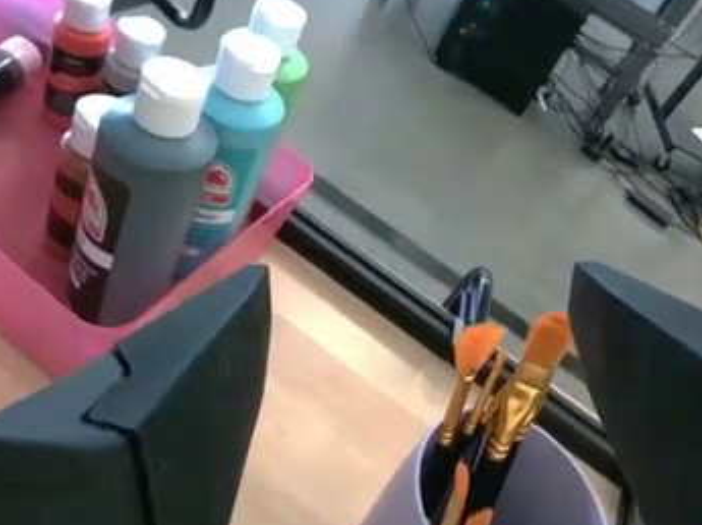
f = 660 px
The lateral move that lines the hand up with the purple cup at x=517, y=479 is 4.6cm right.
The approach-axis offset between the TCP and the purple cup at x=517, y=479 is 10.8cm.
